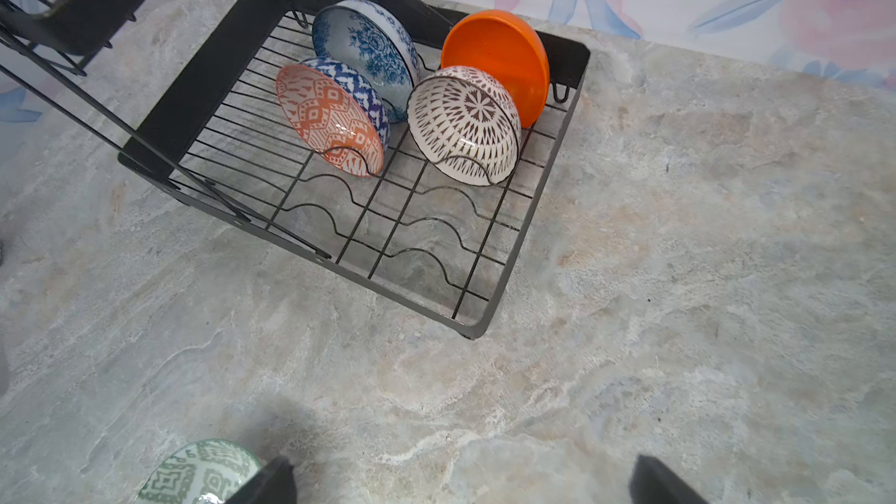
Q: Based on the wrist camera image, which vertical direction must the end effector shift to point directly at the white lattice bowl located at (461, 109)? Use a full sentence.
In image space, the end effector points at the white lattice bowl located at (461, 109) after moving up.

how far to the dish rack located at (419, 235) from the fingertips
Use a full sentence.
The dish rack located at (419, 235) lies roughly 29.8 cm from the fingertips.

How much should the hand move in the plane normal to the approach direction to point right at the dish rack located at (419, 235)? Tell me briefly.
You'd move 4.4 cm left and 5.0 cm down.

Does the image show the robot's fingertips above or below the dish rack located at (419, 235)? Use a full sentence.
The robot's fingertips appear below the dish rack located at (419, 235) in the image.

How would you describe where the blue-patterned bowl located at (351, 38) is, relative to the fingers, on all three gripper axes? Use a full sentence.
The three-part move needed to put the fingertips on the blue-patterned bowl located at (351, 38) is 11.6 cm left, 12.5 cm up and 38.9 cm forward.

